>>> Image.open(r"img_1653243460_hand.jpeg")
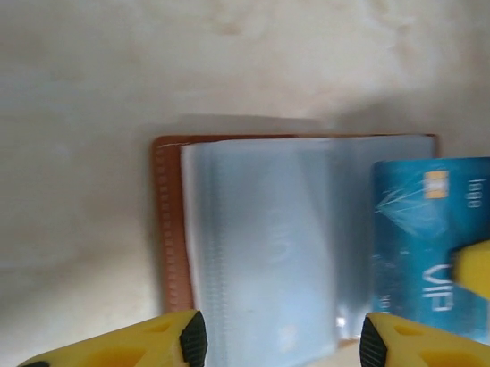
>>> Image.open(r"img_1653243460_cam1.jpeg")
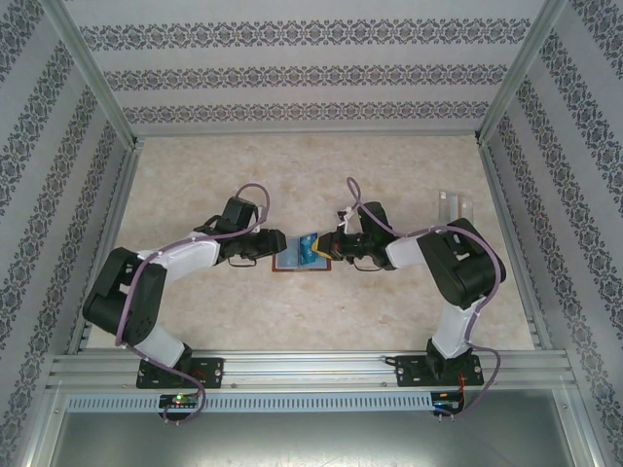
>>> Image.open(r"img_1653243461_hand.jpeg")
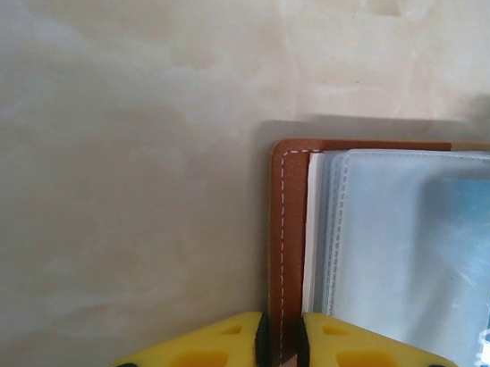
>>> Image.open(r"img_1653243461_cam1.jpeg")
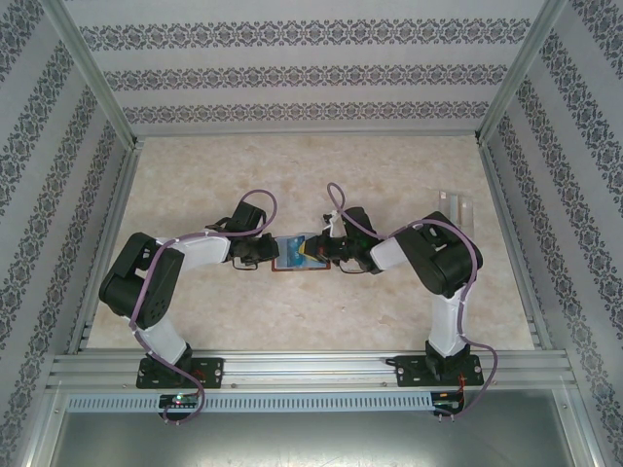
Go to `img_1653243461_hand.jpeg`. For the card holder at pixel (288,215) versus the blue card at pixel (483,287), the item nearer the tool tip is the card holder.
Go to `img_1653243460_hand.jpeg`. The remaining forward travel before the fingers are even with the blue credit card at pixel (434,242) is 51mm.
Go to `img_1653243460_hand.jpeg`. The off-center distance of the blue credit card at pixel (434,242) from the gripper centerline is 61mm to the right.
